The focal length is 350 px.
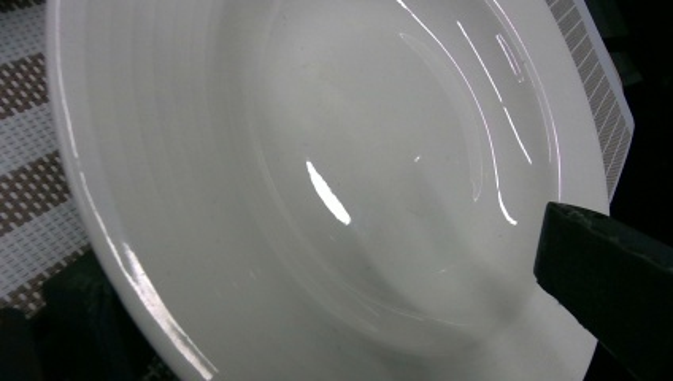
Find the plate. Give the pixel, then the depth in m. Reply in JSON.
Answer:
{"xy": [318, 183], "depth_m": 0.114}

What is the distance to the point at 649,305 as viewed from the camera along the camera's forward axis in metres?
0.065

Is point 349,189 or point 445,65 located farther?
point 445,65

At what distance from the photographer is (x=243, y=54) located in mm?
97

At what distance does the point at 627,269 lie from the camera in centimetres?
6.9

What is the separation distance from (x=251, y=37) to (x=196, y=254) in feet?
0.217

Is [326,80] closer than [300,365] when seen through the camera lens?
No

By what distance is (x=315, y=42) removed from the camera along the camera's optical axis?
12.4cm

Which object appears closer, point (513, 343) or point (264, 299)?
point (264, 299)

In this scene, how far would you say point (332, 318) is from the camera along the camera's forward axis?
0.287 feet

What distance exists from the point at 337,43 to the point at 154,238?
9.9cm

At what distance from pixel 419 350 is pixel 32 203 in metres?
0.107

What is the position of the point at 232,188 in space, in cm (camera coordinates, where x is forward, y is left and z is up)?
(7.8, 2.3, 0.0)

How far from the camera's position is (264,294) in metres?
0.075

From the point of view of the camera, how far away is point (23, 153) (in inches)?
3.14

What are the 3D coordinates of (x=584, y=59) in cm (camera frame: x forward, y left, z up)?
(26.5, -19.3, 10.1)

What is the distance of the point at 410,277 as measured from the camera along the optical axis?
124 mm

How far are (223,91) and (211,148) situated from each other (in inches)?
0.67
